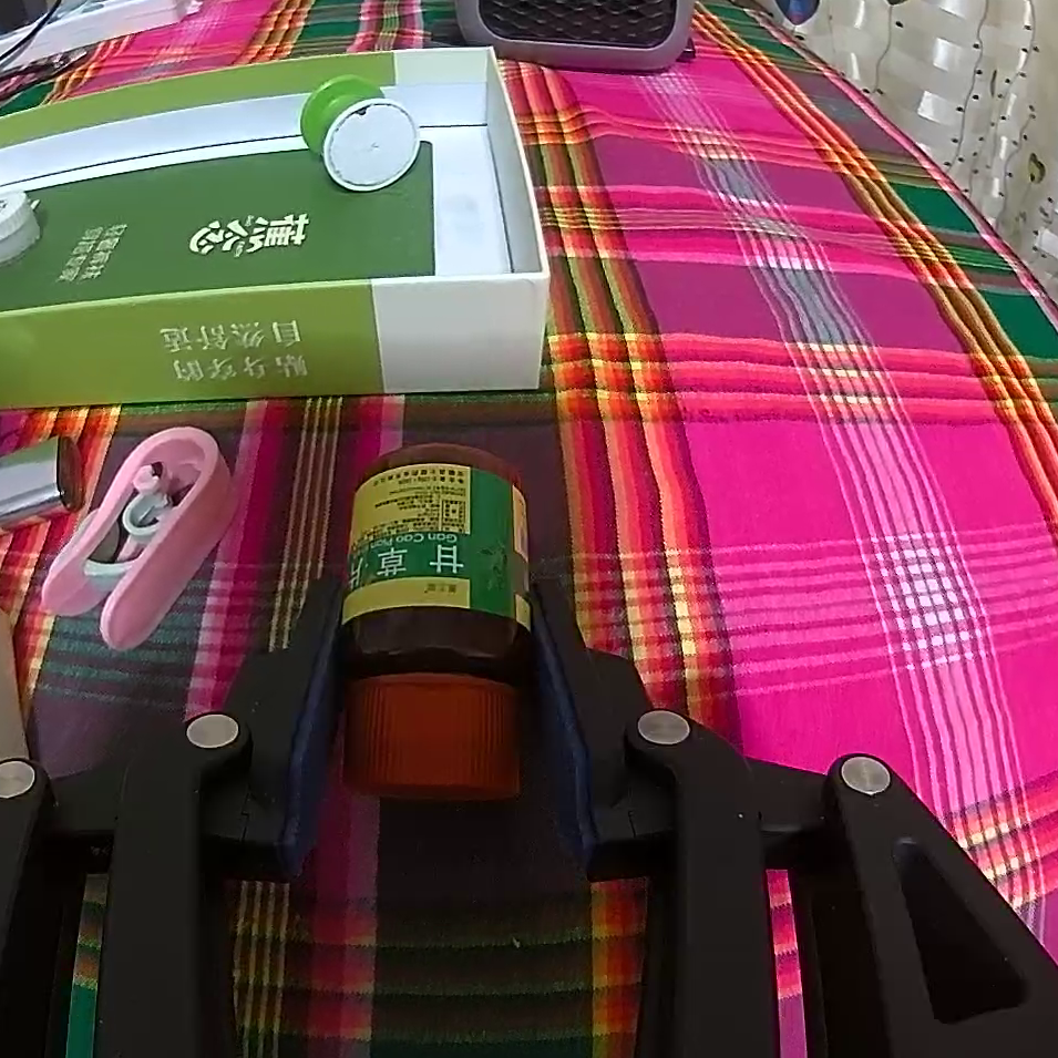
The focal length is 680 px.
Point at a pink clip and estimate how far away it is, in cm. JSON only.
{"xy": [98, 567], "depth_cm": 12.5}
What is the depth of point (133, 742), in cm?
11.4
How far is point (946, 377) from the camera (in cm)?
16.3
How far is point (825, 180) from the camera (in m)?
0.233
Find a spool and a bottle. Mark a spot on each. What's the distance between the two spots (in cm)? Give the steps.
Spool: pixel (368, 143), depth ≈ 21.0 cm
Bottle: pixel (435, 653), depth ≈ 9.4 cm
Gap in the image plane ≈ 12.7 cm
Depth gap = 21.0 - 9.4 = 11.6 cm
Total distance = sqrt(gap in the image plane^2 + depth gap^2) = sqrt(12.7^2 + 11.6^2) = 17.2 cm
